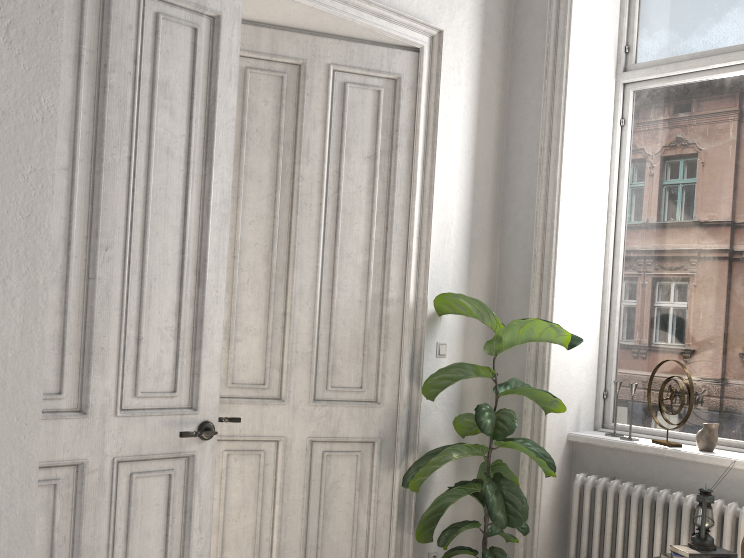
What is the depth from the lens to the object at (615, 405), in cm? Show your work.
Opposite edges: (615, 380), (613, 436)
True size across the view ~ 29.3 cm
Size in the image = sqrt((615 - 613)**2 + (436 - 380)**2) = 56 px
Focal length ~ 890 px
Distance from the camera = focal length * true size / size in the image = 890 * 29.3 / 56 = 465.7 cm
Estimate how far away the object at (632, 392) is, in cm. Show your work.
Opposite edges: (636, 382), (625, 440)
True size across the view ~ 30.0 cm
Size in the image = sqrt((636 - 625)**2 + (440 - 382)**2) = 59 px
Distance from the camera = focal length * true size / size in the image = 890 * 30.0 / 59 = 452.5 cm
